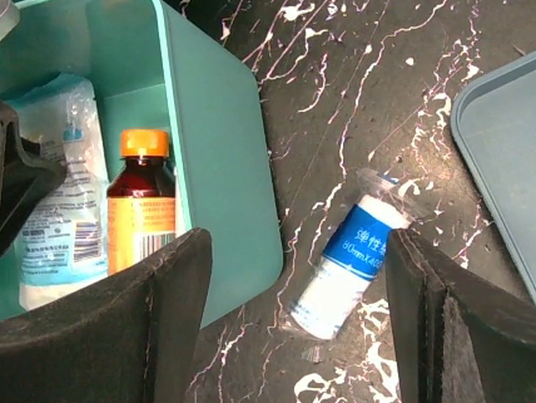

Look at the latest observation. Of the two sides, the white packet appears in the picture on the left.
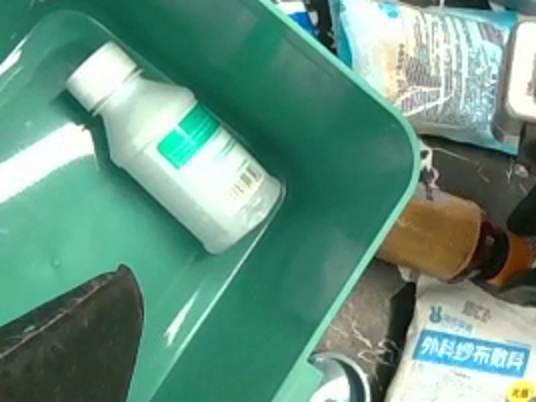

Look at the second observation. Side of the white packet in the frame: right.
